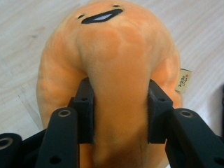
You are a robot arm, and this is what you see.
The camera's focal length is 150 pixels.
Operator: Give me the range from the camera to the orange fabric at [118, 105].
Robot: ~8.1 centimetres.
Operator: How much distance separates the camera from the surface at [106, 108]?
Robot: ~8.2 centimetres.
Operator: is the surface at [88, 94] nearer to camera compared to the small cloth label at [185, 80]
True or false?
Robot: True.
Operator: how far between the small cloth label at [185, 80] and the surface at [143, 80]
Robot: ~12.7 centimetres.
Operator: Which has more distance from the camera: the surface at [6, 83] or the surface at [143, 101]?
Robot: The surface at [6, 83].
